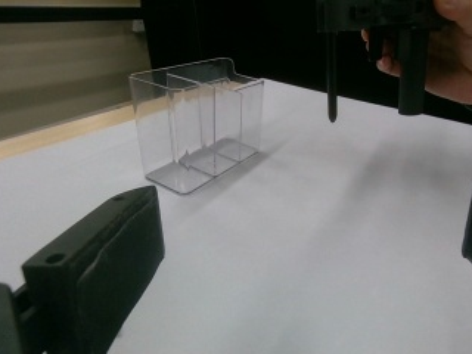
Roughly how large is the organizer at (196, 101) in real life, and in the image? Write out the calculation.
Real size: about 12.9 cm
Opposite edges: (139, 137), (259, 115)
Size in pixels = sqrt((259 - 139)^2 + (137 - 115)^2) = 122 px
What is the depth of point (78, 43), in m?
1.450
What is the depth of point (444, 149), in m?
0.441
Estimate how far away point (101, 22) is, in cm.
151.0
